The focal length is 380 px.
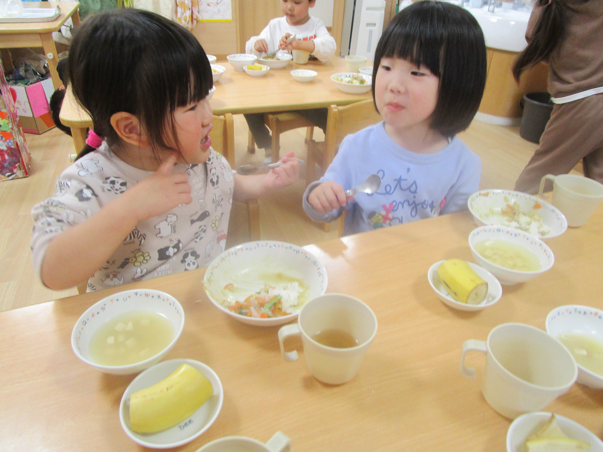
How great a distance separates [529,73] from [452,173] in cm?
319

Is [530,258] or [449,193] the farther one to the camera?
[449,193]

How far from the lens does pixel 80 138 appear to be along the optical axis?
1.55 metres

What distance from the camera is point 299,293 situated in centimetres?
75

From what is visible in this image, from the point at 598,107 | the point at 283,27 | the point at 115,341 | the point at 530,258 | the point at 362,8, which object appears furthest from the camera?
the point at 362,8

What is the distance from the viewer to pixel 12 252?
6.64ft

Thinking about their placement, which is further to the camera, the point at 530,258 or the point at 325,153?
the point at 325,153

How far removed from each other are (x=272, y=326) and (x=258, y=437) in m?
0.20

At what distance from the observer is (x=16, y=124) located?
8.36 ft

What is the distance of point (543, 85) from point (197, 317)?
13.6 feet

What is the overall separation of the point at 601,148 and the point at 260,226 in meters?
1.95

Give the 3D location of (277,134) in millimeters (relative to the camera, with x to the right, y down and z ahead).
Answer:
(-162, -617, 2539)

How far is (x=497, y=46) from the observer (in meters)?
3.45

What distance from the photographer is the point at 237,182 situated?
1171 mm

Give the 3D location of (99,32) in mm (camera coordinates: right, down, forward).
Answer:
(-368, -352, 683)

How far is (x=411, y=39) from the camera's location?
93 centimetres

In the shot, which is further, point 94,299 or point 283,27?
point 283,27

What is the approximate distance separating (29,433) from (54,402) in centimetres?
5

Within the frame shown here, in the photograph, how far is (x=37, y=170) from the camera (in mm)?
2781

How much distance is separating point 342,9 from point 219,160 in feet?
15.5

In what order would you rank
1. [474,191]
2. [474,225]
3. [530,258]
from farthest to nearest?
1. [474,191]
2. [474,225]
3. [530,258]

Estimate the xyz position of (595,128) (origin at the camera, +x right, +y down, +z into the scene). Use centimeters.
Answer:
(154, -51, 197)

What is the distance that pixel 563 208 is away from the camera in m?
0.98
